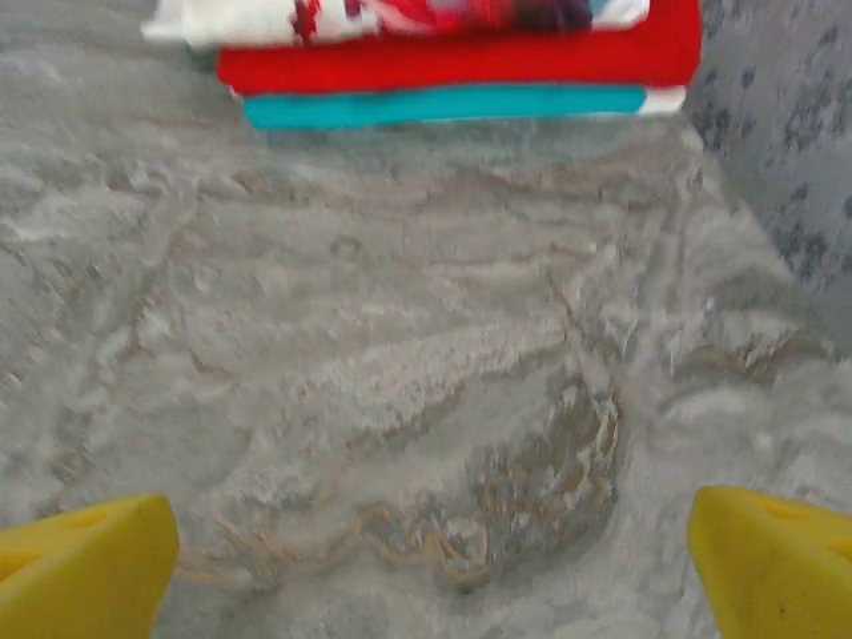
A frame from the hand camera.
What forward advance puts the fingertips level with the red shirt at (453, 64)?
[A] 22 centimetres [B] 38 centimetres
[A]
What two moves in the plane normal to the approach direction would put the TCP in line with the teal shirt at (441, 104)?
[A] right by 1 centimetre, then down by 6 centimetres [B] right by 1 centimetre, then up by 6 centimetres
[B]
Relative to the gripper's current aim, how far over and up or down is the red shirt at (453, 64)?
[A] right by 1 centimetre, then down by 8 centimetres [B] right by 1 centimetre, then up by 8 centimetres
[B]
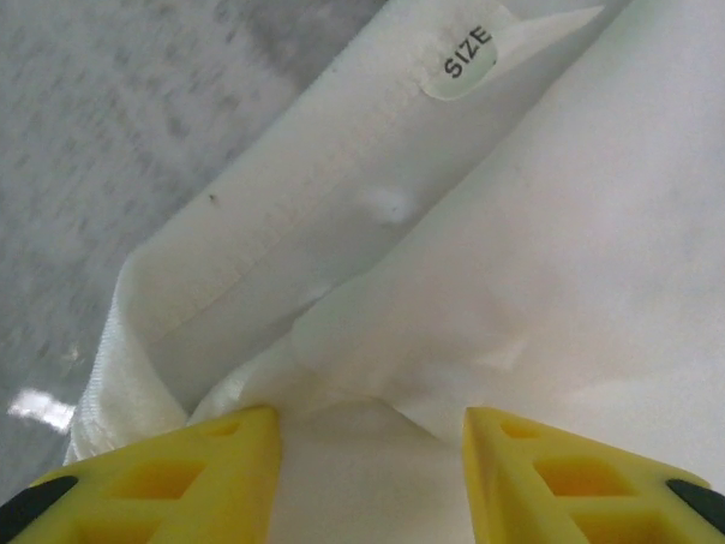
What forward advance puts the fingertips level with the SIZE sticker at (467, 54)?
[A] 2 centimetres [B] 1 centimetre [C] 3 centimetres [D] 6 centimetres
[C]
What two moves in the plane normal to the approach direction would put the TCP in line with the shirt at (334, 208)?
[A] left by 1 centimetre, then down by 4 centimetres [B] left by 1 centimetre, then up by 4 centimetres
[B]
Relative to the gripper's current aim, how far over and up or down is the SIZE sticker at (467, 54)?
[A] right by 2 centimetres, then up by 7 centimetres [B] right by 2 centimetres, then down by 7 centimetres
[A]
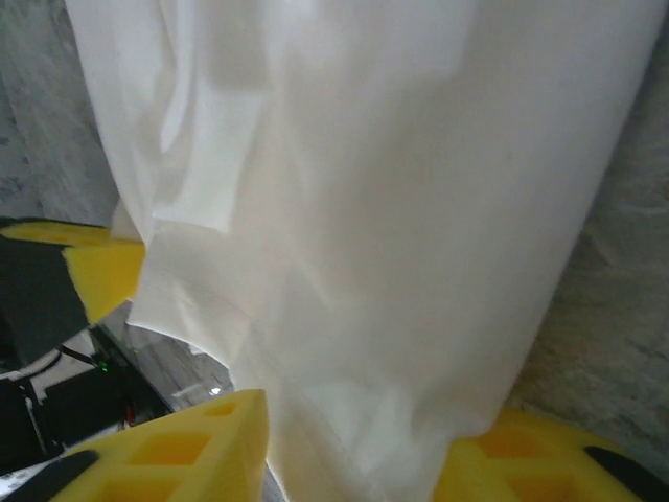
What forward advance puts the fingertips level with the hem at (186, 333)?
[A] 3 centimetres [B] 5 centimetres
[B]
